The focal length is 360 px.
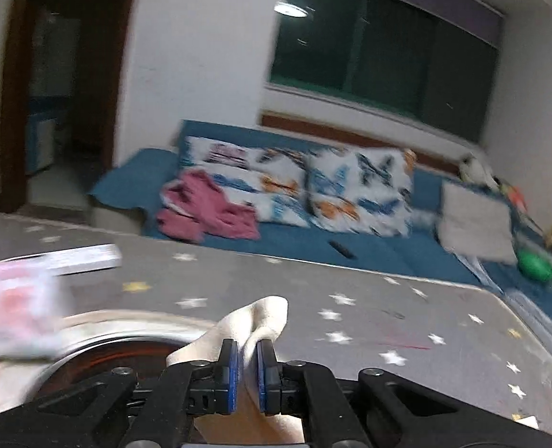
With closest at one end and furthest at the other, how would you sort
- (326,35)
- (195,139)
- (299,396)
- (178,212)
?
(299,396), (178,212), (195,139), (326,35)

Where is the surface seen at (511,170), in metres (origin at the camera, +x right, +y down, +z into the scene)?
(1.928, -0.488, 2.424)

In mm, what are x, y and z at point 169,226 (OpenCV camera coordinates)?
(-390, 4, 1268)

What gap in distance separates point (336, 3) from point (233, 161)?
166.2 cm

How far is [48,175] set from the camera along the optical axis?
2628mm

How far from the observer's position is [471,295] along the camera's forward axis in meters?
0.587

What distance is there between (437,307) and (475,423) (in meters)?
0.511

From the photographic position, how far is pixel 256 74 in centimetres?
185.1

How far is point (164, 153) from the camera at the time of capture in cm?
161.9

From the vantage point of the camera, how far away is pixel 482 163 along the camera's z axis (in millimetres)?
2222

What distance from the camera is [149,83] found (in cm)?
176.1

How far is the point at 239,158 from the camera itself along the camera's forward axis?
1731mm

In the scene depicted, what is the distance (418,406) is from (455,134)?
10.615 feet

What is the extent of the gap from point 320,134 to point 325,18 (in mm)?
1044

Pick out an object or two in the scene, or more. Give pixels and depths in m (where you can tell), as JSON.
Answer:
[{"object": "cream garment", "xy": [255, 320]}, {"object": "grey star-patterned table", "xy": [388, 308], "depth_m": 0.483}, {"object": "white flat box", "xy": [83, 258], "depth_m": 0.406}, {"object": "round dark basin", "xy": [130, 351], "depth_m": 0.307}, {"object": "pink cloth", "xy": [207, 208], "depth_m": 1.387}]

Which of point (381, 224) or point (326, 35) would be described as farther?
point (326, 35)

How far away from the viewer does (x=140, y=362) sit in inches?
11.69

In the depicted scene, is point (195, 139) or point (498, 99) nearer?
point (195, 139)
